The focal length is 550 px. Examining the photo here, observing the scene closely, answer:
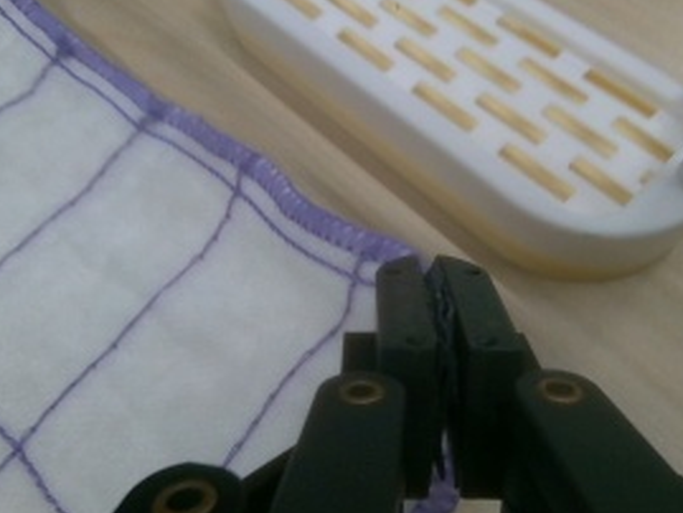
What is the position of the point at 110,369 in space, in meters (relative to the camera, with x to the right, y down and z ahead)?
(-0.058, 0.029, 0.143)

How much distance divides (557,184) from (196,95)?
0.379ft

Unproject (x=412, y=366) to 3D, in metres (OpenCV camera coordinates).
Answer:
(0.010, 0.015, 0.076)

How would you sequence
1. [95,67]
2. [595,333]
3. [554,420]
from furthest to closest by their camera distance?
[95,67]
[595,333]
[554,420]

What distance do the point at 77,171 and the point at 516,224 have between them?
131 mm

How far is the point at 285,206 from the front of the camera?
0.158m

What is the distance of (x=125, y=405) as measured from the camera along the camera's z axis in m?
0.139

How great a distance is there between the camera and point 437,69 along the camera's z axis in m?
0.157

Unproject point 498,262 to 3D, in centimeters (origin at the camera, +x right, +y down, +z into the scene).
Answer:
(4.1, 0.2, 14.2)

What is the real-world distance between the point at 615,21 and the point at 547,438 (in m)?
0.164

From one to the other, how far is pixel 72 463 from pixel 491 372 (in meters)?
0.109

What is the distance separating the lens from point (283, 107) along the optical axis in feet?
0.573

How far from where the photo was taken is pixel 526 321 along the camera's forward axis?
134 millimetres

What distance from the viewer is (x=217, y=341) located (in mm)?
143

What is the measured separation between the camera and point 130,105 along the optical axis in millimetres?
183

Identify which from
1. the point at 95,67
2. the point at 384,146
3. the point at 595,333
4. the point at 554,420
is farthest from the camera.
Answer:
the point at 95,67

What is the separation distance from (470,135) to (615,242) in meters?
0.048

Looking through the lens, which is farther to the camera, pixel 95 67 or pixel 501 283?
pixel 95 67

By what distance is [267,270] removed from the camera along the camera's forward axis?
0.492 feet

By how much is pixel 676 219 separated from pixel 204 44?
0.155 meters

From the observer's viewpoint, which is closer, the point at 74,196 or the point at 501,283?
the point at 501,283

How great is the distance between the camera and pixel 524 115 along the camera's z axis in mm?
147

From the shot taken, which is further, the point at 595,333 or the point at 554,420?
the point at 595,333
